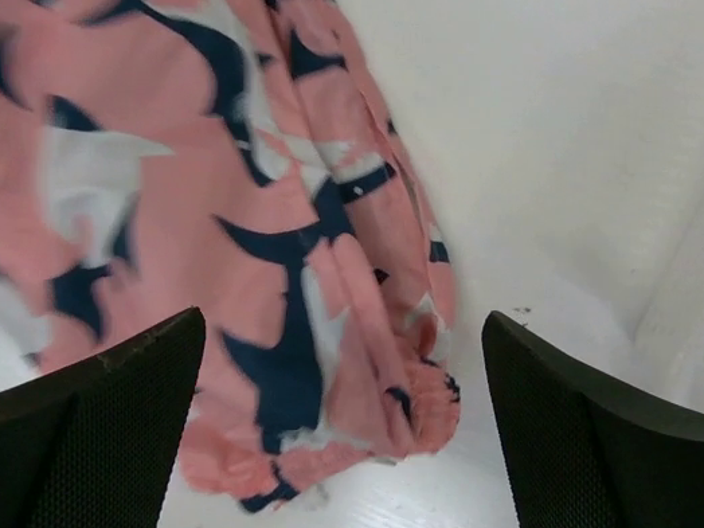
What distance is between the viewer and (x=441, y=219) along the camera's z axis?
0.327 metres

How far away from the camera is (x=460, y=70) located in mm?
322

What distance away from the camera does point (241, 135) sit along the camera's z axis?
0.896 feet

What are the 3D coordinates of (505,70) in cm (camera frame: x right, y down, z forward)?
(9.5, -12.1, 32.2)

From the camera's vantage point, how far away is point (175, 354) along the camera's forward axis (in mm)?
127

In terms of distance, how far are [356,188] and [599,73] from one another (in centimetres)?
17.2

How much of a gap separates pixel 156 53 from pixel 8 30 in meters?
0.088

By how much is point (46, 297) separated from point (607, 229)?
1.082 feet

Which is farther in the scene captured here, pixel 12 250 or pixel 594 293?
pixel 594 293

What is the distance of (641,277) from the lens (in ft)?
1.074

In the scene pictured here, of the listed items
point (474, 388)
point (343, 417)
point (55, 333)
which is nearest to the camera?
point (343, 417)

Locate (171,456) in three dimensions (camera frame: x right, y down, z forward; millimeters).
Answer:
(-43, 45, 123)

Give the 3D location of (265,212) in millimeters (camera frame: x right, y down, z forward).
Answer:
(-45, -26, 265)

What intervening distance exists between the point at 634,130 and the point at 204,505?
363 millimetres

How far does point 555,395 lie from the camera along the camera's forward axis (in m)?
0.091

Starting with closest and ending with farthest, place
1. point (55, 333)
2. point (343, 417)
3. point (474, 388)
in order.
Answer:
point (343, 417) → point (55, 333) → point (474, 388)

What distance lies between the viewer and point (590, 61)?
0.322 metres

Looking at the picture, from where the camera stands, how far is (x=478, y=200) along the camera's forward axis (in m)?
0.325

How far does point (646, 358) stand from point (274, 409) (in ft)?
0.777

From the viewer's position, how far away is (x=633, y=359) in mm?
329

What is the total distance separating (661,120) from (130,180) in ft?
1.033

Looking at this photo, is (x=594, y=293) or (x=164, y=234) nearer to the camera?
(x=164, y=234)
